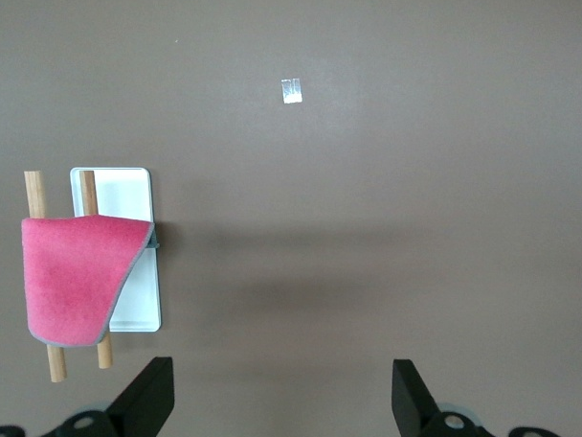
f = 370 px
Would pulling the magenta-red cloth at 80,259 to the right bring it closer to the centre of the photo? Yes
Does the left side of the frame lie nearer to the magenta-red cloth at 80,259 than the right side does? Yes
